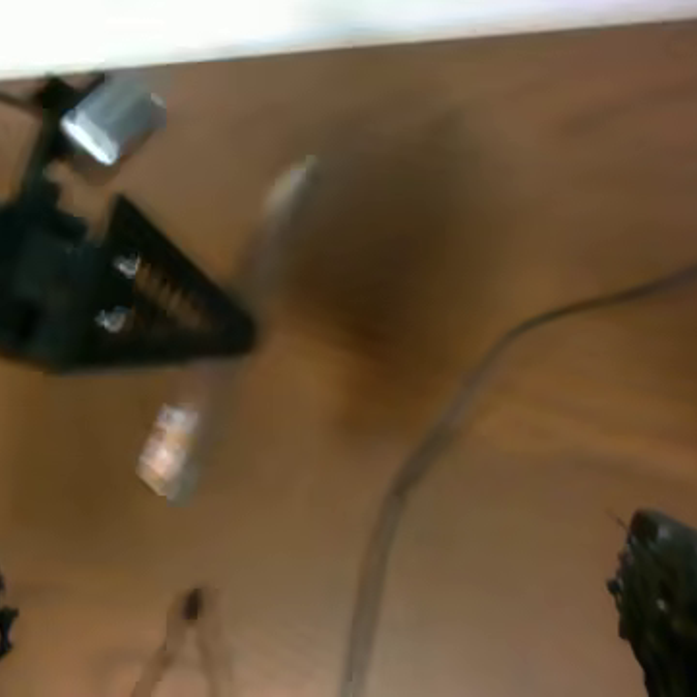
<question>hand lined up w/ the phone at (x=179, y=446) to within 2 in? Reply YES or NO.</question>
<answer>NO</answer>
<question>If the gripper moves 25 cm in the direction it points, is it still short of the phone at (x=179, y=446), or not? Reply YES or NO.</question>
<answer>NO</answer>
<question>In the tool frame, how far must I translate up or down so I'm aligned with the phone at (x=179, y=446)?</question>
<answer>3.1 in down</answer>
